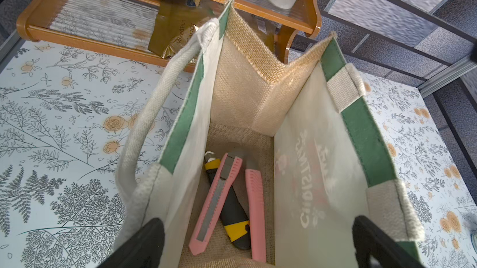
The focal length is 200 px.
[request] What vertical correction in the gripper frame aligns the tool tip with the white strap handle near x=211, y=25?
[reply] It's 7.7 centimetres up.
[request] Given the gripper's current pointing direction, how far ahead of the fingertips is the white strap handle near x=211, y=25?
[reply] Roughly 10.9 centimetres.
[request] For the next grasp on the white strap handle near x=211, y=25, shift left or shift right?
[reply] I'm going with left.
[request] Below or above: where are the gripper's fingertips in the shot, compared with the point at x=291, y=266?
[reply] The gripper's fingertips appear above the point at x=291, y=266 in the shot.
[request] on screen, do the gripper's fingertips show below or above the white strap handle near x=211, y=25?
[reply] In the picture, the gripper's fingertips are below the white strap handle near x=211, y=25.
